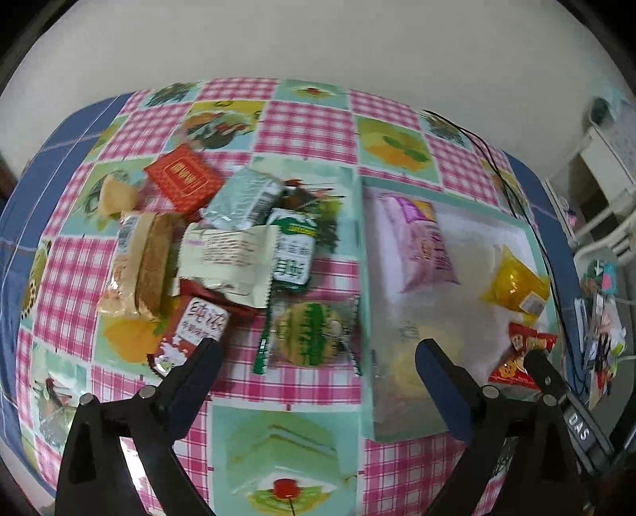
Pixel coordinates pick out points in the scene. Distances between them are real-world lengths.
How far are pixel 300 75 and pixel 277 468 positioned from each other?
528 mm

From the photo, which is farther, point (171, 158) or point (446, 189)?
point (446, 189)

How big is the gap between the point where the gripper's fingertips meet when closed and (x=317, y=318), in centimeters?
4.3

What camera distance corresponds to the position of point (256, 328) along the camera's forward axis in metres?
0.183

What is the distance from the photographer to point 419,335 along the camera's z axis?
0.499 feet

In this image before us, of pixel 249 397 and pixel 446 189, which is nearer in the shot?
pixel 249 397

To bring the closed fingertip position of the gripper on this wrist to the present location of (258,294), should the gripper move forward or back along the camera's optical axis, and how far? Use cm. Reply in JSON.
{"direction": "forward", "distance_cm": 4.0}

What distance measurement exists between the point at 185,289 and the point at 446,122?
1.679 ft

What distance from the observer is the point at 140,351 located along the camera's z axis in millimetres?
156

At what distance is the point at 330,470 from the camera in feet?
0.475

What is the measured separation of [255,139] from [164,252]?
0.173m

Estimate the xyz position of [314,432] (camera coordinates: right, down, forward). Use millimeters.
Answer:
(-2, 123, 158)

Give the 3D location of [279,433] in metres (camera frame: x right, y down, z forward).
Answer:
(-0.028, 0.121, 0.153)

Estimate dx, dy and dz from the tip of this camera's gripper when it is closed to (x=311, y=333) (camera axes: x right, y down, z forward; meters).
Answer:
(-0.004, 0.008, 0.038)

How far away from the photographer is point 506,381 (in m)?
0.179

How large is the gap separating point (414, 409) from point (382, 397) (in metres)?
0.034

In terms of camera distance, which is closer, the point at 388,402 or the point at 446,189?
the point at 388,402

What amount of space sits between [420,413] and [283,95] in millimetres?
441

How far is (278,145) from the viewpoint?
25.9 cm

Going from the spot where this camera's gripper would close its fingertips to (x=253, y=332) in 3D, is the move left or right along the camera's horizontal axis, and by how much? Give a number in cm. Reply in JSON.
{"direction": "left", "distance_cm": 4.9}

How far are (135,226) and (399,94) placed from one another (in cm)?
46.6

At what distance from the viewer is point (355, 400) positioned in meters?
0.174

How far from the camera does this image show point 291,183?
0.243 meters

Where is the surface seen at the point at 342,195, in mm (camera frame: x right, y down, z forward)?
(27, -81, 248)

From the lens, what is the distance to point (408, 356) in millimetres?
152

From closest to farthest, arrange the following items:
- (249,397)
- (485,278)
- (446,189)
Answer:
(249,397), (485,278), (446,189)

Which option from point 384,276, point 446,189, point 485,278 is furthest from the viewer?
point 446,189
